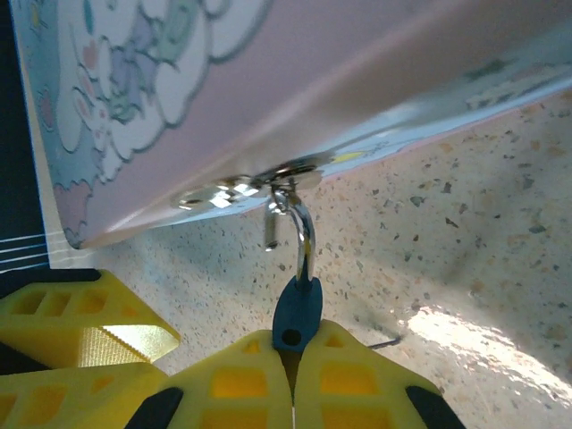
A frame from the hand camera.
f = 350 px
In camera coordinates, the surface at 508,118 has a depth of 0.087 m.
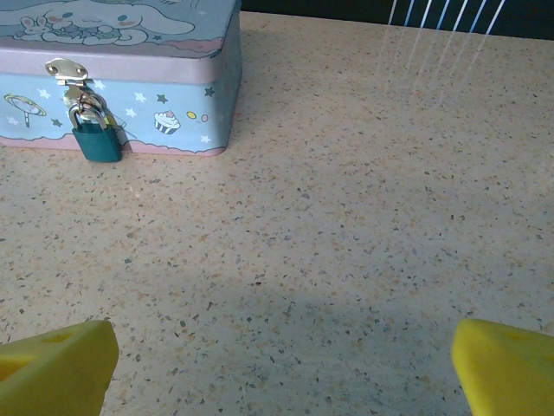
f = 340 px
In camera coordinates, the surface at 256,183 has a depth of 0.229 m.
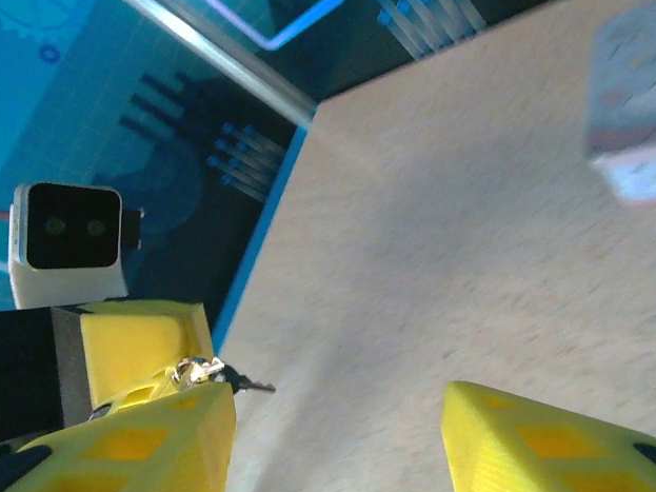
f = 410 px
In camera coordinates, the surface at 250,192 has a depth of 0.858 m.
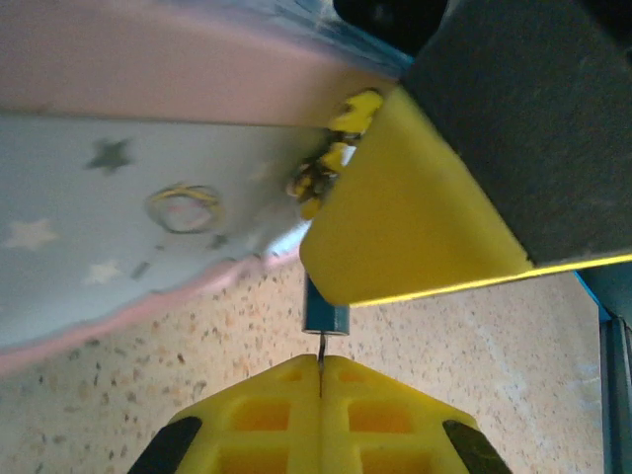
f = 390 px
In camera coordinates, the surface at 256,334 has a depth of 0.161 m.
